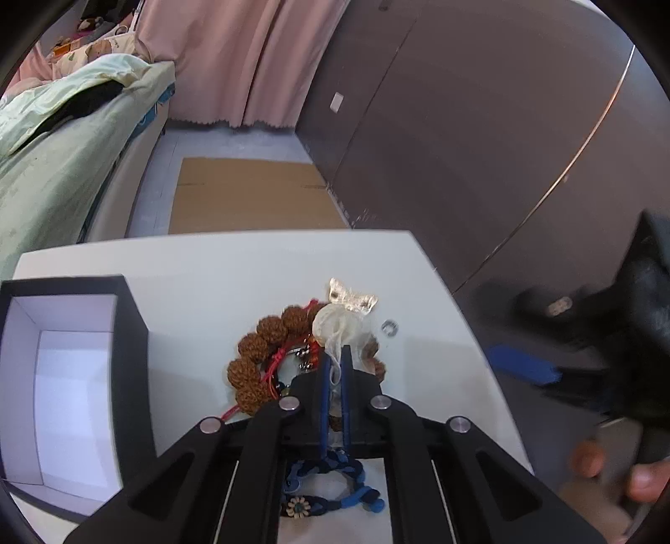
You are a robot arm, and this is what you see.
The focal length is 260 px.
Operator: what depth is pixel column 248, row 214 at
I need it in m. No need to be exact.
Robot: 0.87 m from the camera.
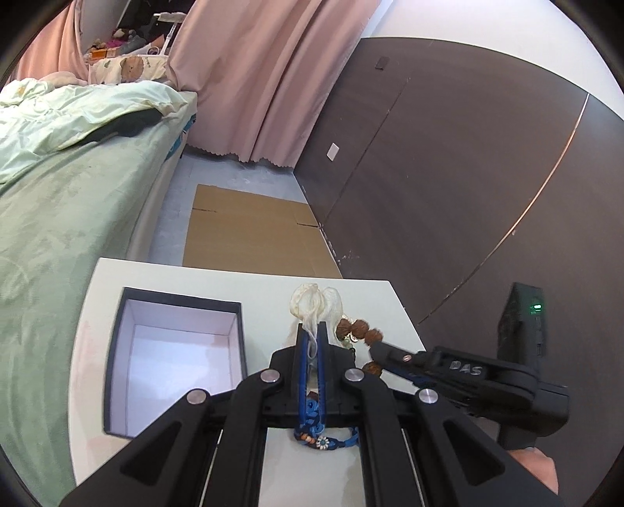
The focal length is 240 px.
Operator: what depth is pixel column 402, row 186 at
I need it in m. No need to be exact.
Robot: 0.82 m from the camera.
